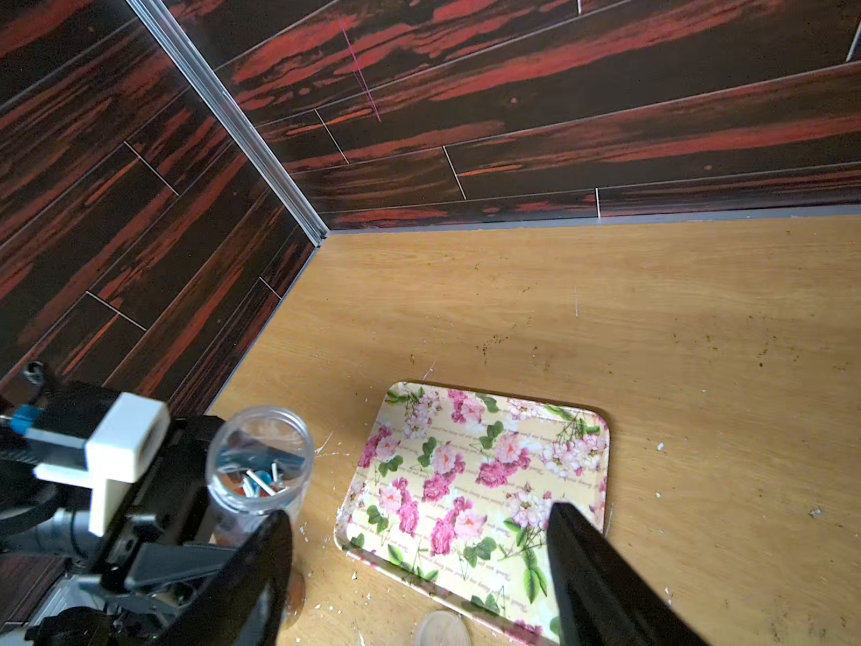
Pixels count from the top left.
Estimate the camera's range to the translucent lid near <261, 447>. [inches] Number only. 8
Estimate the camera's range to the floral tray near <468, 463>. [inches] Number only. 17
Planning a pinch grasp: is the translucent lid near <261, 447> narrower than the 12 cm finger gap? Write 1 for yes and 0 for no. 1
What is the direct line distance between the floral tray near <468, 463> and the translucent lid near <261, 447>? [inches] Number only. 12
